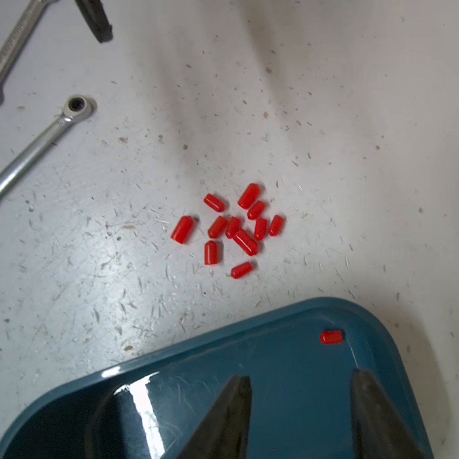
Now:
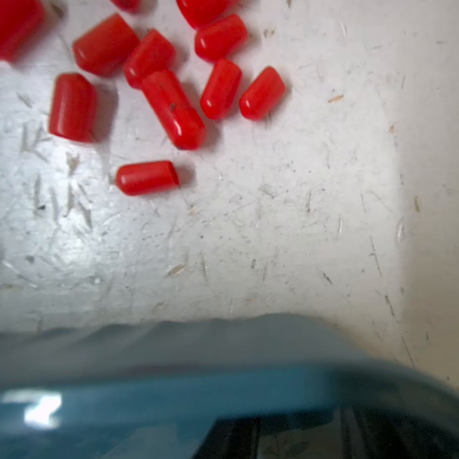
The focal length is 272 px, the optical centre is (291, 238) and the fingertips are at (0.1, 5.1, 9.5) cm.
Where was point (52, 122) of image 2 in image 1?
[205, 259]
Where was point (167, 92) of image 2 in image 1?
[242, 236]
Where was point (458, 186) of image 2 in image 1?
[367, 234]
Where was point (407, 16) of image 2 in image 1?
[325, 173]
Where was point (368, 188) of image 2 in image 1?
[328, 247]
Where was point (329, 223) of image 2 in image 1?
[315, 266]
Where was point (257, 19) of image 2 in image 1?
[267, 197]
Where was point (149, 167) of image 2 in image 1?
[241, 265]
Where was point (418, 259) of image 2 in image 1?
[358, 270]
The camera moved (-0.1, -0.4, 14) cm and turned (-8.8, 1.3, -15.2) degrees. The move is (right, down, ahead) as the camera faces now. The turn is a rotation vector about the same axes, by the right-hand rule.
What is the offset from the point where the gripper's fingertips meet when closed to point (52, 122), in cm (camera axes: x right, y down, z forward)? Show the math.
Same point in image 1: (205, 259)
Lens distortion: small
Corrected for the turn = (205, 259) rotated by (8.8, -1.3, 15.2) degrees = (201, 193)
Shift in x = 201 - 52 = 149 px
Pixels from centre = 201 - 291 = -90 px
Depth = (focal length · move right - pixels from centre · move ahead) / shift = (272 · (-0.1) - (-90) · 14) / 149 = (-27.2 - (-1260)) / 149 = 1232.8 / 149 = 8.3 cm
Right of the camera ≈ -7.3 cm
Down from the camera ≈ -3.3 cm
Offset = (right, down, depth) - fingertips = (-7.3, -3.3, 8.3) - (0.1, 5.1, 9.5) = (-7.4, -8.4, -1.2) cm
Between the fingers? no
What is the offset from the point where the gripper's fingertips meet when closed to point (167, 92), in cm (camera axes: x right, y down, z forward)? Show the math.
Same point in image 1: (242, 236)
Lens distortion: small, but non-square pixels can throw off triangulation
Estimated depth ≈ 8.6 cm
Right of the camera ≈ -3.9 cm
Down from the camera ≈ -4.3 cm
Offset = (right, down, depth) - fingertips = (-3.9, -4.3, 8.6) - (0.1, 5.1, 9.5) = (-4.0, -9.4, -0.9) cm
Between the fingers? no
